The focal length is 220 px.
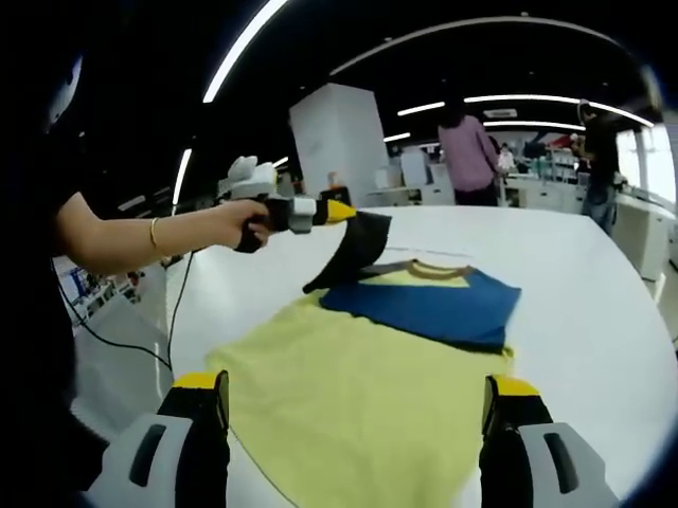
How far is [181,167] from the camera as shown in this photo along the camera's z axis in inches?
129.36

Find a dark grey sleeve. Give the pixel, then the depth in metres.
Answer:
(360, 250), 0.381 metres

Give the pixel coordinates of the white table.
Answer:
[593, 318]

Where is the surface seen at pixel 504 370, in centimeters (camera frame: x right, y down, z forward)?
(15.9, 10.3, 17.7)

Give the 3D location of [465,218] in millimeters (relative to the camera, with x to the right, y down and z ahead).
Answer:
(419, -197, 735)

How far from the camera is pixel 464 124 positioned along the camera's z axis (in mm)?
1368

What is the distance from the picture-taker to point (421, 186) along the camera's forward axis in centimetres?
237.0

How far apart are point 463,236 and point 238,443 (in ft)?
2.160

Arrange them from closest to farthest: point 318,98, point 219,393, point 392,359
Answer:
point 219,393 < point 392,359 < point 318,98

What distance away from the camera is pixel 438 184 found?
89.71 inches

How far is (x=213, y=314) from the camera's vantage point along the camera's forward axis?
444 millimetres

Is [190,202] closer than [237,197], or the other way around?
[237,197]

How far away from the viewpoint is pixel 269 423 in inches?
7.16

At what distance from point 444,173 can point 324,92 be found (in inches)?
81.72

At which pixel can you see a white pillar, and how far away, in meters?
[339,138], 2.687 meters

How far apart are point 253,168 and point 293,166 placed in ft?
12.399

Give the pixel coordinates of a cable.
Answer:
[177,304]

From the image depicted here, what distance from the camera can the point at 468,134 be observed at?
1391 mm

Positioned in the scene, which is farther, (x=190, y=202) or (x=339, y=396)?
(x=190, y=202)

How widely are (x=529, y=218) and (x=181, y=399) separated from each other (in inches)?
36.77

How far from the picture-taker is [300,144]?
10.218ft
